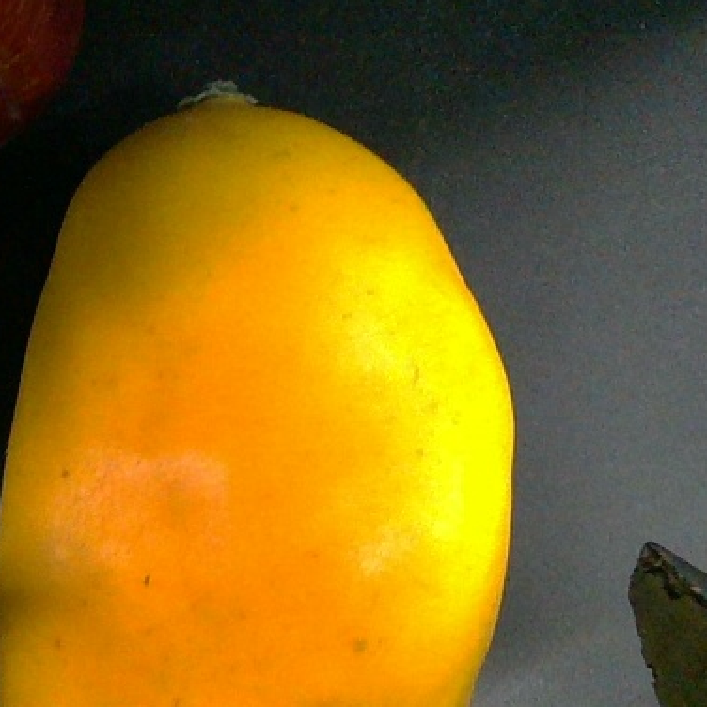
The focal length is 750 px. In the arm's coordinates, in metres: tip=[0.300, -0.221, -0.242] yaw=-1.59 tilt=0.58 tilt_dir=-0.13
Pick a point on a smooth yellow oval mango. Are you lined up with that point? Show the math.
Smooth yellow oval mango: pixel (249, 499)
Where the gripper would land: (305, 562)
Error right in the image ≈ -0.010 m
Error up in the image ≈ 0.010 m
Image right, in the arm's axes = (cos(yaw), sin(yaw)) = (cos(-1.59), sin(-1.59)) = (-0.019, -1.000)
Image up, in the arm's axes = (-sin(yaw), cos(yaw)) = (1.000, -0.019)
Move = error right · image right + error up · image up = -0.010 · (-0.019, -1.000) + 0.010 · (1.000, -0.019) = (0.010, 0.010) m
New position = tip + move = (0.300, -0.221) + (0.010, 0.010) = (0.310, -0.211) m
Length of the move = √(0.010² + 0.010²) = 0.014 m
Lined up (within 0.02 m)? 0.014 < 0.02, so yes
